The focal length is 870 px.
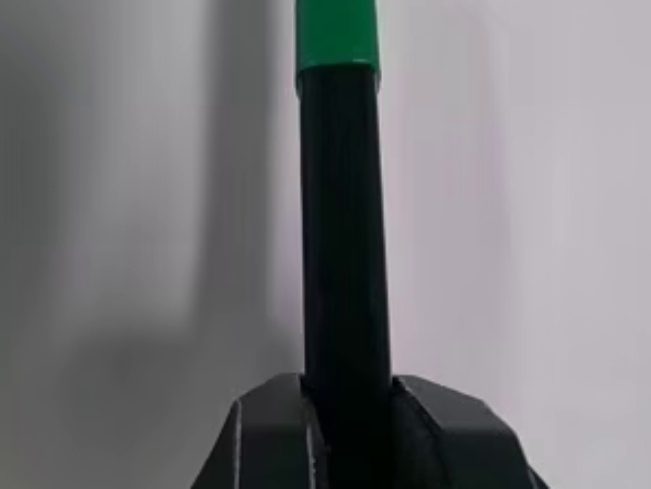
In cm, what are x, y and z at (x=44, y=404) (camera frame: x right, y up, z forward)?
(-4.1, -2.3, 12.1)

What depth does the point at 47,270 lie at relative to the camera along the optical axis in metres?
0.13

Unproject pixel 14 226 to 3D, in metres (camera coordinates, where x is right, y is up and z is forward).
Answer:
(-0.048, 0.003, 0.130)

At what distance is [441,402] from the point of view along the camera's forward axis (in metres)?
0.08

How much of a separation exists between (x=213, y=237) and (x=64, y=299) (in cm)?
2.6

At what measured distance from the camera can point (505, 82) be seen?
0.15 m

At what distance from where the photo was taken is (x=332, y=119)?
0.10 m

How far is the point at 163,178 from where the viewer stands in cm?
14.1

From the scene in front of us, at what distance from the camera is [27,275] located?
12.8 cm

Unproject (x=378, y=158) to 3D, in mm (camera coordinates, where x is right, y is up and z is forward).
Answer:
(6, 10, 102)

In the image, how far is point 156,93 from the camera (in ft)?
0.48

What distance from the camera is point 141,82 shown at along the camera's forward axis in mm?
146

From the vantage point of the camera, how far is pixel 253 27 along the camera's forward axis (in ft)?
0.51

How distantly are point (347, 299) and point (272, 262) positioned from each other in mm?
49

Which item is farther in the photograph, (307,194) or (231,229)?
(231,229)

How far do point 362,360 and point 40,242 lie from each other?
63mm

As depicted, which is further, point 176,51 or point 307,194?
point 176,51

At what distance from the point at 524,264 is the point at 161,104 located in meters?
0.07

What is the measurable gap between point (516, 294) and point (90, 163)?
0.234ft

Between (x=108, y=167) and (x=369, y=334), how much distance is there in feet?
0.21
